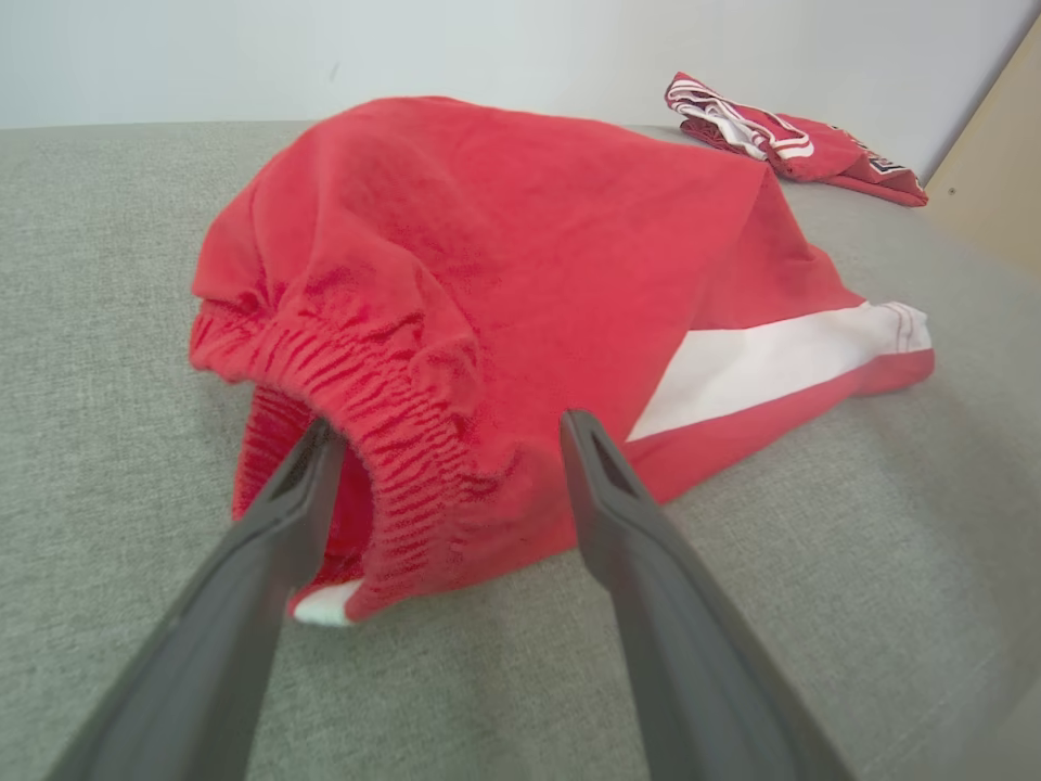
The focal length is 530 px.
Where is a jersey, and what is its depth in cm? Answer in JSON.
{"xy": [793, 136], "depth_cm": 45.4}
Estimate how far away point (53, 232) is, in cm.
21.3
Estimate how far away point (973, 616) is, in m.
0.17
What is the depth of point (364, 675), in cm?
12.8
